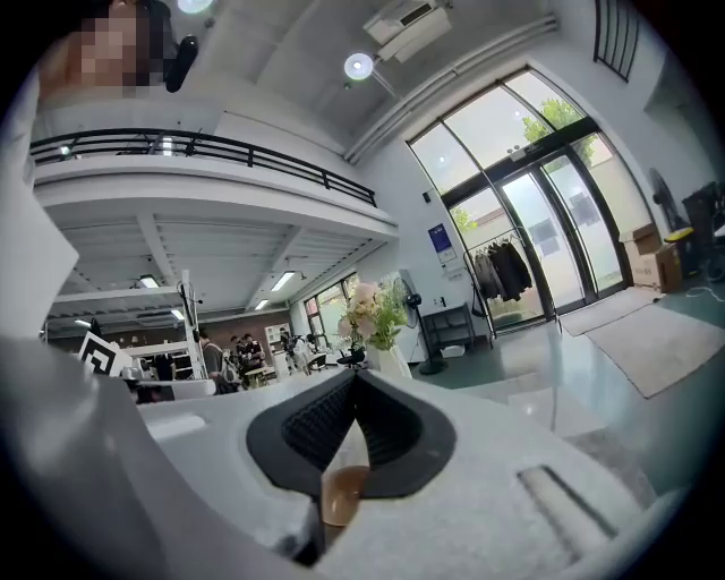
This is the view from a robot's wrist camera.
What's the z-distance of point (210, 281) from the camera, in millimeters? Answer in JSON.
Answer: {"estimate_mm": 3206}
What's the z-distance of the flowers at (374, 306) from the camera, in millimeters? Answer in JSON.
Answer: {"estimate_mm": 353}
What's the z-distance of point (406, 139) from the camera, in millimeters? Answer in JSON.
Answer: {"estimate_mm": 3299}
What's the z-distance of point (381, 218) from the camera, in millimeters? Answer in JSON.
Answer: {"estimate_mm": 3101}
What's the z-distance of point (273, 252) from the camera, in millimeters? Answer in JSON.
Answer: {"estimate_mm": 3102}
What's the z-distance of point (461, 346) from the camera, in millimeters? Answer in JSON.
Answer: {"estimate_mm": 2463}
